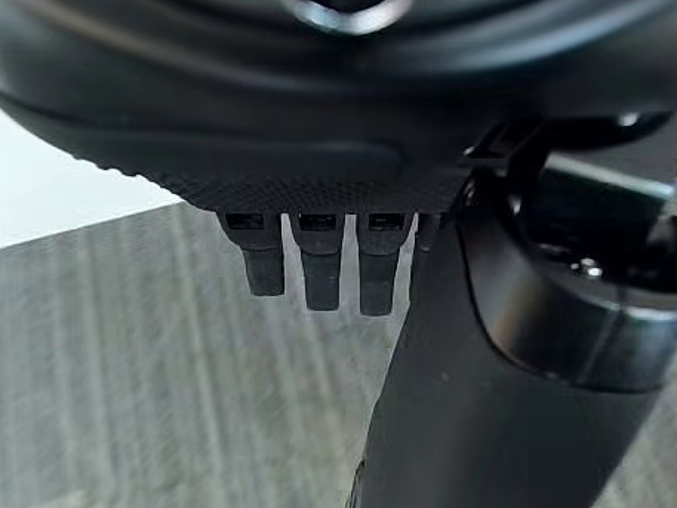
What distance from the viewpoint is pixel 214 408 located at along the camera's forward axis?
0.594 meters

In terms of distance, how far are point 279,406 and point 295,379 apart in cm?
4.0

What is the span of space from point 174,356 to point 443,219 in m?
0.620

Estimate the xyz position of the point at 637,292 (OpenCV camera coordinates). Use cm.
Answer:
(3.4, 0.4, 5.0)

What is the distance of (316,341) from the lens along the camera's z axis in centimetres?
60.7

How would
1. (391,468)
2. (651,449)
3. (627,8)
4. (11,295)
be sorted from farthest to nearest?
(11,295) > (651,449) > (391,468) > (627,8)

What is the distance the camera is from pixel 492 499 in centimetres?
6.4

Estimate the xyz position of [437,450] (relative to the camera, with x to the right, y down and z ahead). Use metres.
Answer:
(0.015, 0.030, 0.065)

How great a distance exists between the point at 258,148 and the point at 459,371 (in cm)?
3.9

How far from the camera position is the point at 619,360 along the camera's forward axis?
5.1 centimetres

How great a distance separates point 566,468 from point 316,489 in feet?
1.848

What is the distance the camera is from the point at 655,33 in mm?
45

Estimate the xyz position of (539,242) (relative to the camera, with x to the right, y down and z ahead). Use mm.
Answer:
(27, -2, 59)

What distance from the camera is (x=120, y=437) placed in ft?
1.949

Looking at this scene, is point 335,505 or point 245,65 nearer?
point 245,65

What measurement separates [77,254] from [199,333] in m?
0.223

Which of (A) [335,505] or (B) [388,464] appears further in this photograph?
(A) [335,505]

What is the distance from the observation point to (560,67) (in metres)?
0.048

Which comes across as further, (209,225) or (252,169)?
(209,225)

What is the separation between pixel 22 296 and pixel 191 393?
0.289 meters

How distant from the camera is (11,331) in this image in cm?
64.8

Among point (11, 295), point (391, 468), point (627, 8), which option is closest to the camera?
point (627, 8)

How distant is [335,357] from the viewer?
59.7 cm
